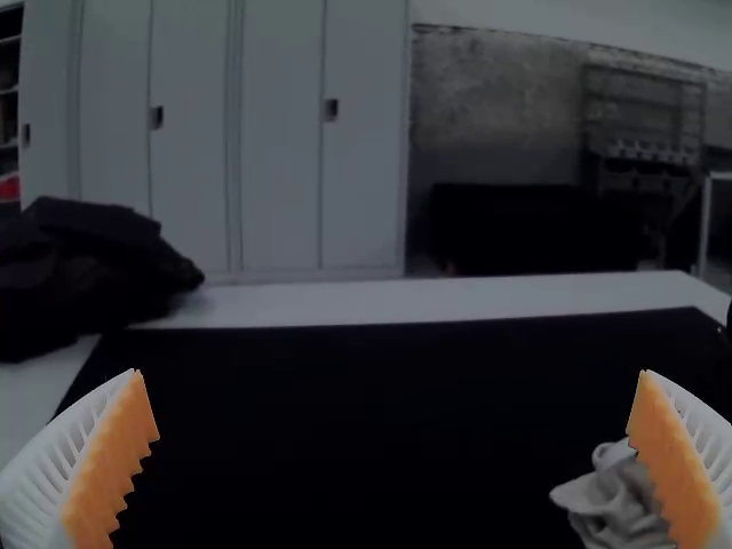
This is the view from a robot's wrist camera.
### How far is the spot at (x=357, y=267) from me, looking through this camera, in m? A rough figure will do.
3.6

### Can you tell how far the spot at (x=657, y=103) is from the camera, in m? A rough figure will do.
4.0

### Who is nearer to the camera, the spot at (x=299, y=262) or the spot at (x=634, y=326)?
spot at (x=634, y=326)

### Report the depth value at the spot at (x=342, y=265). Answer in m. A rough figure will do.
3.6

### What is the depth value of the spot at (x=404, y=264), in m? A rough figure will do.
3.7

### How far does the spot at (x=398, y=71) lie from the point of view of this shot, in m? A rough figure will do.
3.3

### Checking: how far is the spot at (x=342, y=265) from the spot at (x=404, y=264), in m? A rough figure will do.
0.4

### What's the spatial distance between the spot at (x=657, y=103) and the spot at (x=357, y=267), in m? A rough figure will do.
2.5

